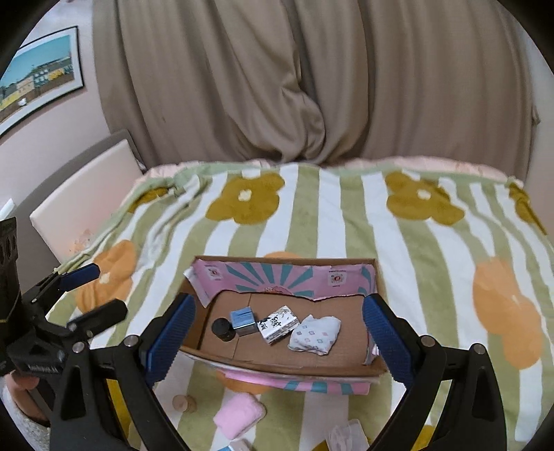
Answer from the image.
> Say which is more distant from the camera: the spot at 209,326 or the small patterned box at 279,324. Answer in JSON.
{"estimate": "spot at 209,326"}
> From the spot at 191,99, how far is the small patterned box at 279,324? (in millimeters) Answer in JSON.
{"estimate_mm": 857}
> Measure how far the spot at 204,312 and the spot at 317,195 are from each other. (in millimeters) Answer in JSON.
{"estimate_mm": 437}
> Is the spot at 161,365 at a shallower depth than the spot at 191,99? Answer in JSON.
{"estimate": true}
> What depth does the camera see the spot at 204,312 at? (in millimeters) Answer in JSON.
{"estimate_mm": 366}
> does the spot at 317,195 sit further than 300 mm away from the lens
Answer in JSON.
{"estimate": true}
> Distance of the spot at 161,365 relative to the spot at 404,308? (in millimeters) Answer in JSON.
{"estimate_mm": 366}
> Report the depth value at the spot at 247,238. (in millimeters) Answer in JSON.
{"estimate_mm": 527}
